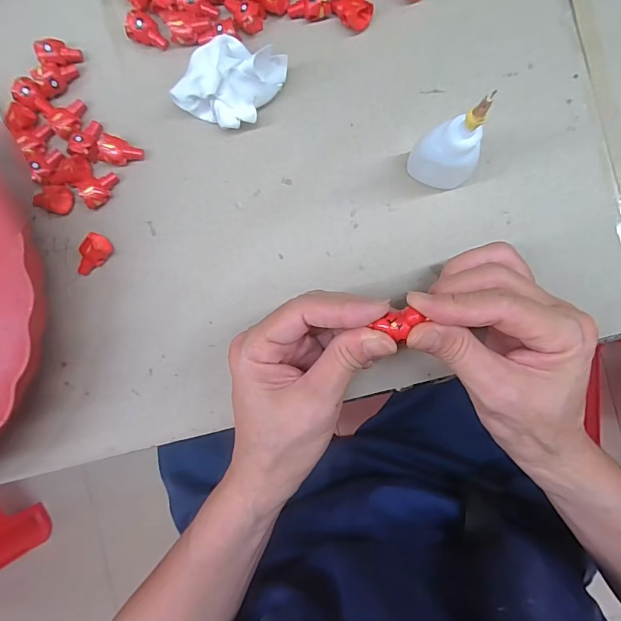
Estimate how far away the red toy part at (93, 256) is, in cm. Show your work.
Edge pixels: (89, 233), (89, 274)
Real span ≈ 2.6 cm
Apparent span = 274 − 233 = 41 px
Focal length ≈ 430 px
Depth = focal length × real span ÷ apparent span = 430 × 2.6 ÷ 41 = 27.3 cm
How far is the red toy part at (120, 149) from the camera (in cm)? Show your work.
Edge pixels: (96, 142), (144, 158)
Real span ≈ 3.2 cm
Apparent span = √((144 − 96)² + (158 − 142)²) = 51 px
Depth = focal length × real span ÷ apparent span = 430 × 3.2 ÷ 51 = 27.0 cm
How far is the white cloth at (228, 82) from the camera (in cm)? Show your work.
Edge pixels: (268, 45), (221, 128)
Real span ≈ 5.6 cm
Apparent span = √((268 − 221)² + (128 − 45)²) = 95 px
Depth = focal length × real span ÷ apparent span = 430 × 5.6 ÷ 95 = 25.3 cm
